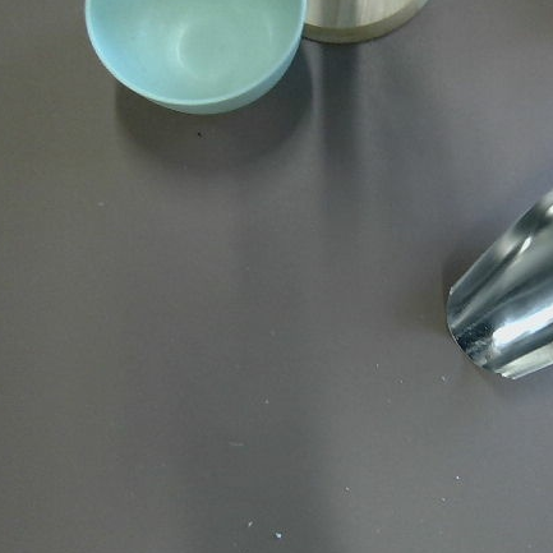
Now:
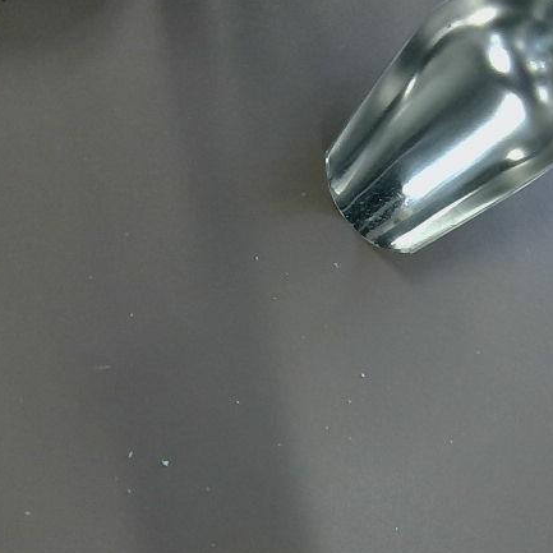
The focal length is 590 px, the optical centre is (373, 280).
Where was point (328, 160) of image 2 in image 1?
[452, 292]
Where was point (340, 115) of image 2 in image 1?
[459, 254]
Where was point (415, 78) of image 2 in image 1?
[531, 237]
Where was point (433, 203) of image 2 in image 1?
[535, 340]
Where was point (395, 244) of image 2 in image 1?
[498, 369]
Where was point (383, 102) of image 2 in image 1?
[503, 254]
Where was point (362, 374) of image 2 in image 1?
[456, 478]
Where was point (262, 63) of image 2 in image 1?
[400, 206]
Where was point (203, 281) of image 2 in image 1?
[331, 380]
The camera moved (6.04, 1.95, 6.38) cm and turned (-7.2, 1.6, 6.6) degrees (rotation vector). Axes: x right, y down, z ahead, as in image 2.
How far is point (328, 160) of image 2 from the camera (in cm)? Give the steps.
Match in image 1: (452, 292)
Lens distortion: small
Corrected for the turn = (452, 292) rotated by (7.2, -1.6, -6.6) degrees = (432, 210)
Shift in x = 432 - 328 = 104 px
Pixels from centre = 432 - 373 = 59 px
Depth = (focal length * move right - pixels from centre * move ahead) / shift = (590 * 6.04 - 59 * 6.38) / 104 = (3563.6 - 376.42) / 104 = 3187.18 / 104 = 30.6 cm
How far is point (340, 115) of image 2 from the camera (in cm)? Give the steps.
Match in image 1: (459, 254)
Lens distortion: small
Corrected for the turn = (459, 254) rotated by (7.2, -1.6, -6.6) degrees = (435, 170)
Shift in x = 435 - 340 = 95 px
Pixels from centre = 435 - 373 = 62 px
Depth = (focal length * move right - pixels from centre * move ahead) / shift = (590 * 6.04 - 62 * 6.38) / 95 = (3563.6 - 395.56) / 95 = 3168.04 / 95 = 33.3 cm
